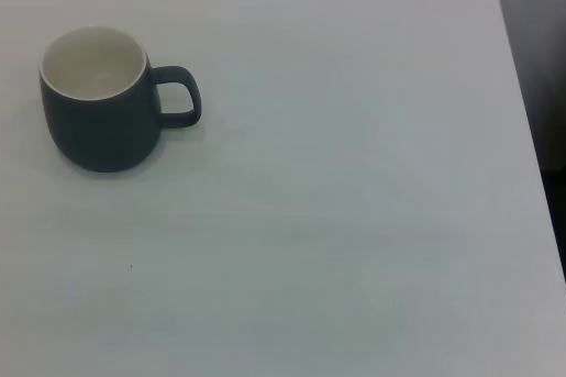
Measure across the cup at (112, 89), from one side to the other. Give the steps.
Physical span ~ 9.8 cm
Edges: (51, 133), (150, 64)
Apparent span = sqrt((150 - 51)**2 + (133 - 64)**2) = 121 px
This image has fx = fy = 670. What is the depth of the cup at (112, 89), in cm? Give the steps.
Distance from the camera = focal length * physical span / apparent span = 670 * 9.8 / 121 = 54.3 cm
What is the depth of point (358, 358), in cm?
49.1
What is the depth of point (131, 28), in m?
0.635
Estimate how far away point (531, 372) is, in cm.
49.1
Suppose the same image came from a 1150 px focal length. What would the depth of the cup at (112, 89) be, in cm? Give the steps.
Distance from the camera = focal length * physical span / apparent span = 1150 * 9.8 / 121 = 93.1 cm
